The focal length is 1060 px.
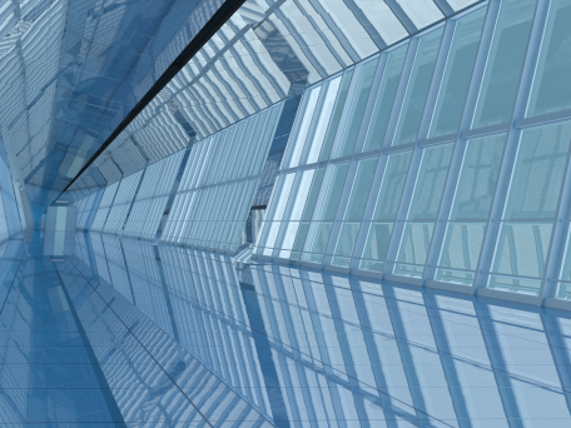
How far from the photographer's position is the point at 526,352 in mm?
8048

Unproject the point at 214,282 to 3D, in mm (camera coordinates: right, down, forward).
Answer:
(-1033, 916, 16568)

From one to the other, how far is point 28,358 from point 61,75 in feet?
60.0

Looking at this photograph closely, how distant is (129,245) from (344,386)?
36.2 metres

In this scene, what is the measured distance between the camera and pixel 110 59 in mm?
20592

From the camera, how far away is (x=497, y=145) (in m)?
35.4

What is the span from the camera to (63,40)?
19621mm

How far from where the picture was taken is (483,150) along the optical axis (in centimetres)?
3528

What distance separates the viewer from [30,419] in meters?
4.84

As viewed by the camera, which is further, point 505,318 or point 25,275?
point 25,275

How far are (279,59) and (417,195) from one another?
15.0 metres

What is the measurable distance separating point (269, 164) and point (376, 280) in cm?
863

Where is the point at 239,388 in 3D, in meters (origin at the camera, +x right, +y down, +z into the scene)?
(-0.23, 0.83, 5.91)

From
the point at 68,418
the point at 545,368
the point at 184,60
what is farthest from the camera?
the point at 184,60

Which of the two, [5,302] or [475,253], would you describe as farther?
[475,253]

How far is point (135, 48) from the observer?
18.7 metres

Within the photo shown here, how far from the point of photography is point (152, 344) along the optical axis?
7845mm

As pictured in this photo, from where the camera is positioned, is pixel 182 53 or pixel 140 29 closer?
pixel 140 29

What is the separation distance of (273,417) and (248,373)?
143cm

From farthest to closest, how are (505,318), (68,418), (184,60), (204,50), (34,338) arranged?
(184,60) > (204,50) > (505,318) > (34,338) > (68,418)

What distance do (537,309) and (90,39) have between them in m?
9.71

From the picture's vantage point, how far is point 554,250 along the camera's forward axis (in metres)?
13.1

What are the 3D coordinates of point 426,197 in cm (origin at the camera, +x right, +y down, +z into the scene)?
(447, -58, 3534)
